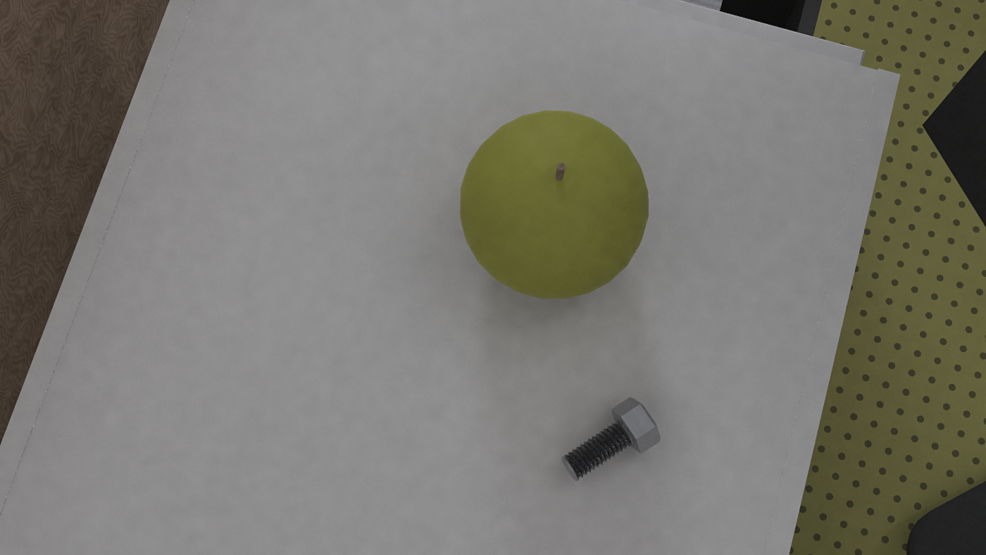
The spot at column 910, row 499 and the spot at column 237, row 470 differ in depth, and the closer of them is the spot at column 237, row 470.
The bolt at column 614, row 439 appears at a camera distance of 0.482 meters.
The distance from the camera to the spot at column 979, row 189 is 0.664 meters.
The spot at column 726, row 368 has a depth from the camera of 0.501 meters.
